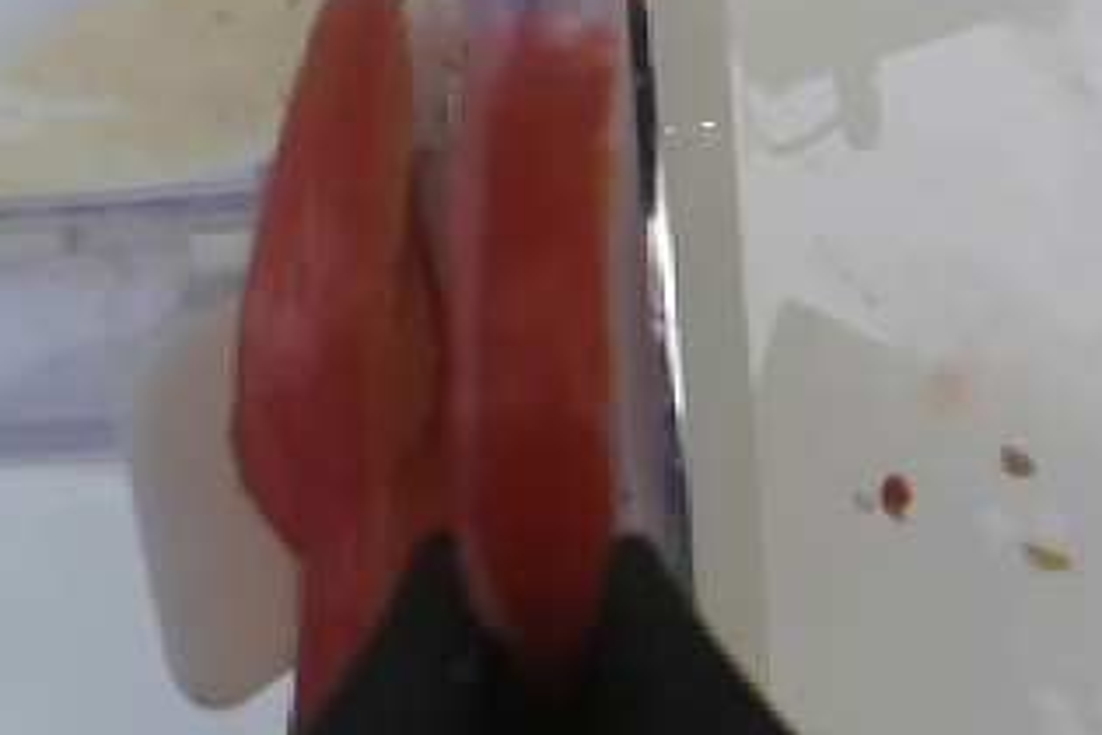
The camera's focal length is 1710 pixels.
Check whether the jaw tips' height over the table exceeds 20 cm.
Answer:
no
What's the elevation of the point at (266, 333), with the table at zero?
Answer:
5 cm
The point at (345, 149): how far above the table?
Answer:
4 cm
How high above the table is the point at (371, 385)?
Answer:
5 cm
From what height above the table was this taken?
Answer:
19 cm
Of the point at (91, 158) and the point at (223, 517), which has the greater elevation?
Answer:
the point at (223, 517)
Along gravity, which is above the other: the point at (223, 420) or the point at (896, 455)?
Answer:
the point at (223, 420)
